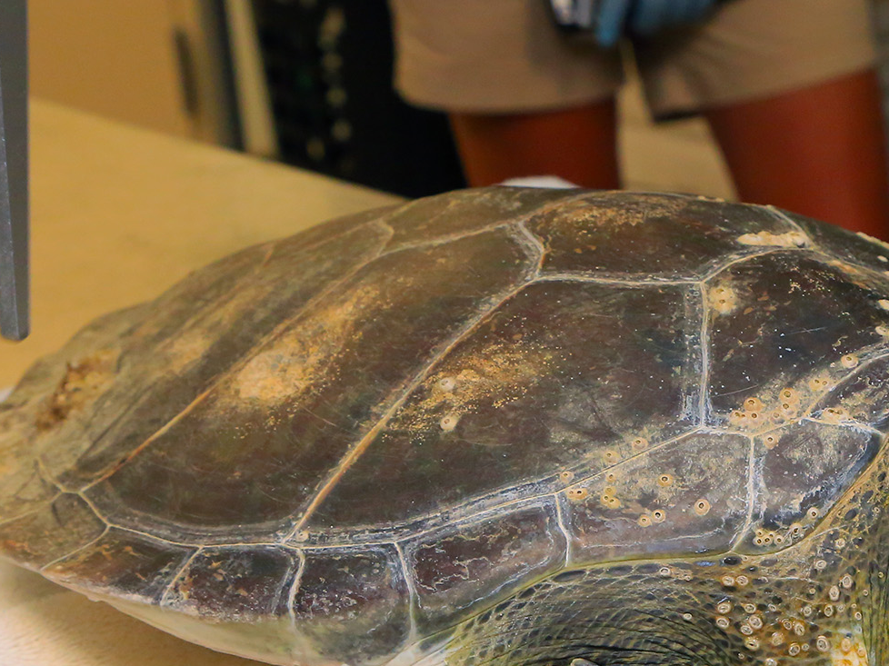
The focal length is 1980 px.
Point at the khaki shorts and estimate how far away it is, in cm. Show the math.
Location: (671, 64)
Opposite edges: (397, 61), (867, 17)
Size in pixels = sqrt((867 - 397)^2 + (61 - 17)^2) = 472 px
Actual size ≈ 40.0 cm
Depth = focal length * actual size / size in pixels = 1980 * 40.0 / 472 = 167.8 cm
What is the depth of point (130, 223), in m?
1.824
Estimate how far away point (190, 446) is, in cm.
115.4
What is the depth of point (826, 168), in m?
1.685
